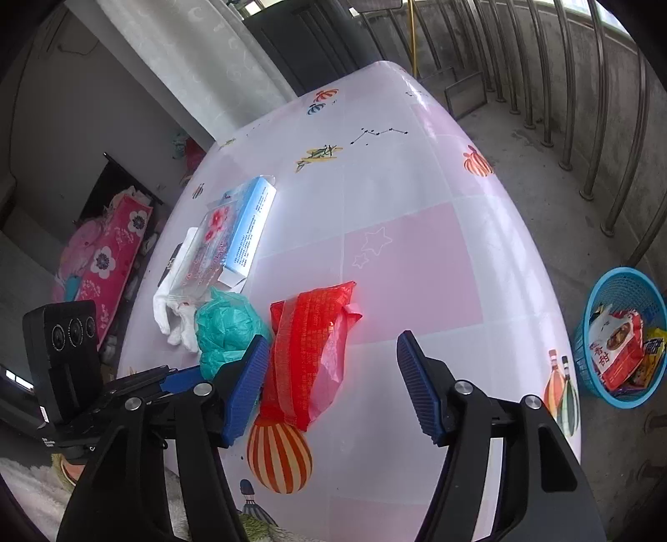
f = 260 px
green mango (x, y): Can't see any green mango.
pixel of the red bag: (x=311, y=346)
